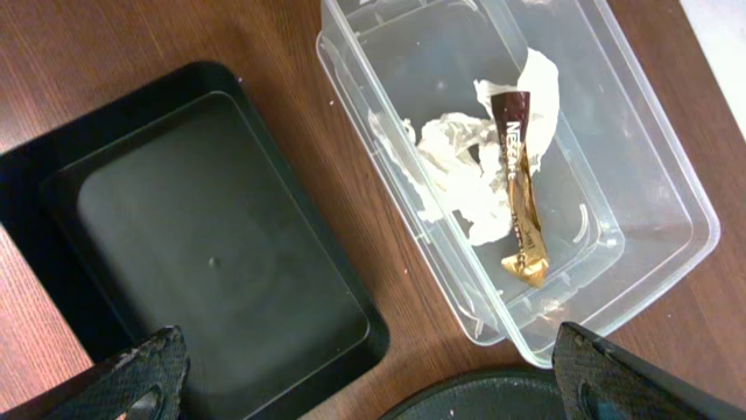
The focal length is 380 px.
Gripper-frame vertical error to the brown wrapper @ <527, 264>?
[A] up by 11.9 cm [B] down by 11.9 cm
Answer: [B] down by 11.9 cm
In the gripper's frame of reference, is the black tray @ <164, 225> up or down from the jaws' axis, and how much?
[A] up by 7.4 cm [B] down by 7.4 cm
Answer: [B] down by 7.4 cm
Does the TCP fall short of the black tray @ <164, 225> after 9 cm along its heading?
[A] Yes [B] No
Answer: [A] Yes
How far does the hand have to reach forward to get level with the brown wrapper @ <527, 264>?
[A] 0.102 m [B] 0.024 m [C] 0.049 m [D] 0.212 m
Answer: [D] 0.212 m
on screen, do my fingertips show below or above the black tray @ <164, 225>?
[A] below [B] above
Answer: [A] below
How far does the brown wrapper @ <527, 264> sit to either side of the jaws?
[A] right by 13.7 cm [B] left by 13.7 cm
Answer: [A] right by 13.7 cm
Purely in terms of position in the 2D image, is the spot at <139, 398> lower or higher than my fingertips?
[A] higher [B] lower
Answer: [B] lower
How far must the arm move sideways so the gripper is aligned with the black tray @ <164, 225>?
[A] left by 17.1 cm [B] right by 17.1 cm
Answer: [A] left by 17.1 cm
